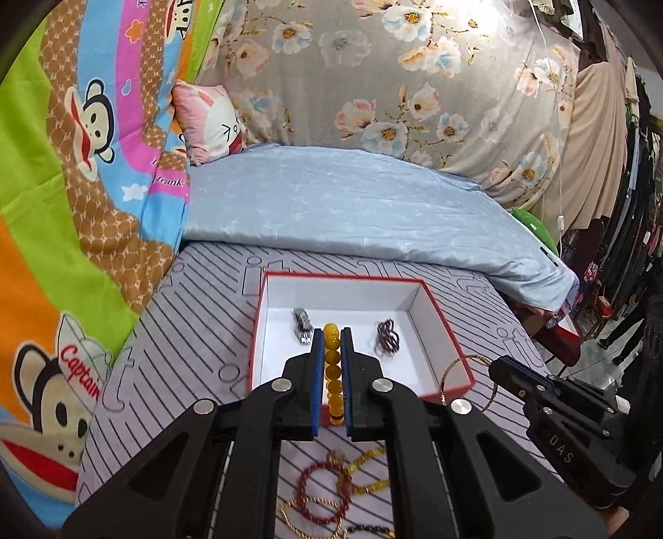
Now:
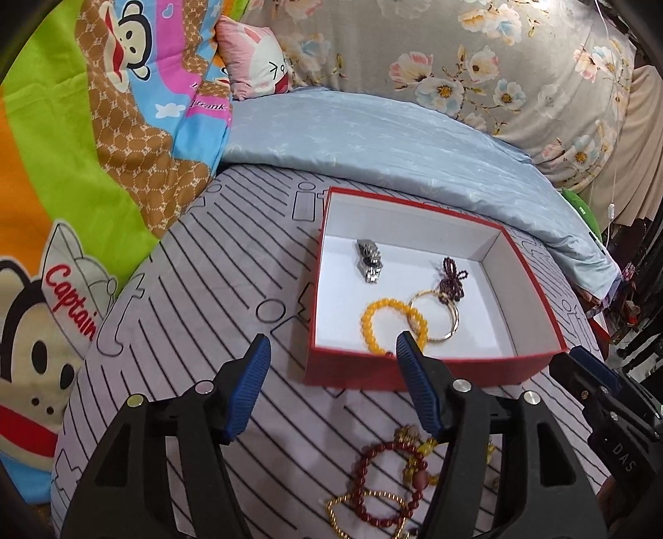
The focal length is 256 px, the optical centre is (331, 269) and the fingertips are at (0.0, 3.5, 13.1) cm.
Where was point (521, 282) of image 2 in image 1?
[438, 328]
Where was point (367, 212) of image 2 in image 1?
[297, 286]
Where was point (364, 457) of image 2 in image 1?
[303, 473]
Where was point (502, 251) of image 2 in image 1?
[422, 302]
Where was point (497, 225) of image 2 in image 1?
[418, 279]
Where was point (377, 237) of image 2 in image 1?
[309, 304]
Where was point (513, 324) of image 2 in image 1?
[434, 362]
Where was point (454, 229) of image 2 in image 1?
[376, 289]
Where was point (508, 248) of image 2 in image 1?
[427, 299]
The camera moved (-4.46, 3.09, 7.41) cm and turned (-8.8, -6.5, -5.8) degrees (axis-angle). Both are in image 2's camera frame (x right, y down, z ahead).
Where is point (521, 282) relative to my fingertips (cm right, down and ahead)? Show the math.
In image 1: (438, 328)
Lens distortion: too large to triangulate
Estimated depth ≈ 22.9 cm
Right of the camera ≈ 21.5 cm
Down from the camera ≈ 1.4 cm
Offset = (right, down, depth) - fingertips = (21.5, 1.4, 22.9) - (0.0, 3.5, 13.1) = (21.5, -2.1, 9.8) cm
Between the fingers? no
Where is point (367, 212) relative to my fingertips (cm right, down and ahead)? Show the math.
In image 1: (297, 286)
Lens distortion: small
Corrected for the turn = (297, 286) rotated by (8.8, 6.5, 5.8) degrees = (327, 245)
Shift in x = 327 - 367 = -40 px
Pixels from centre = 327 - 331 = -4 px
Depth = (focal length * move right - pixels from centre * move ahead) / shift = (256 * (-4.46) - (-4) * 7.41) / (-40) = (-1141.76 - (-29.64)) / (-40) = -1112.12 / (-40) = 27.8 cm
Right of the camera ≈ 4.0 cm
Down from the camera ≈ -6.4 cm
Offset = (right, down, depth) - fingertips = (4.0, -6.4, 27.8) - (0.0, 3.5, 13.1) = (4.0, -9.9, 14.7) cm
Between the fingers? no
